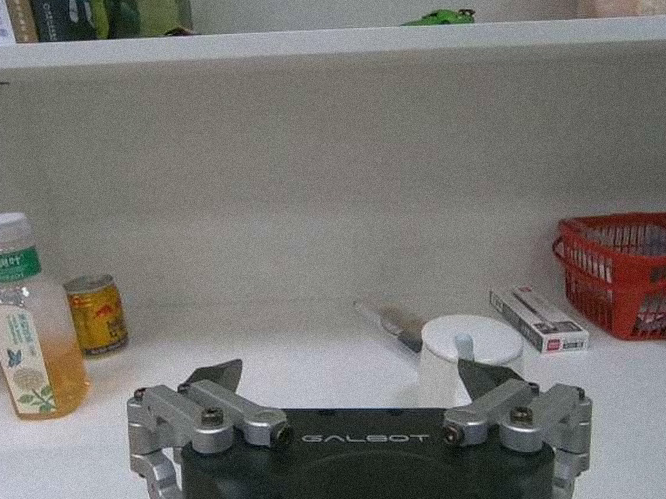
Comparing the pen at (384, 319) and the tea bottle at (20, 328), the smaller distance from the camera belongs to the tea bottle.
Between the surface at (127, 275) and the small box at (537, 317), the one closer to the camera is the small box at (537, 317).
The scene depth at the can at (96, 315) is 548 mm.
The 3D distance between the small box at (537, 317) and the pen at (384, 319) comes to 192 mm.
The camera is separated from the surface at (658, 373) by 497 mm.
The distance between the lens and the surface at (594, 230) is 675 mm.
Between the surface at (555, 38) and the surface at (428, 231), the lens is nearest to the surface at (555, 38).
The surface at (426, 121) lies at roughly 637 mm from the camera.
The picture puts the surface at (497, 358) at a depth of 361 mm.
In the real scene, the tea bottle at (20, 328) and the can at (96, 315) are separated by 128 mm, point to point.
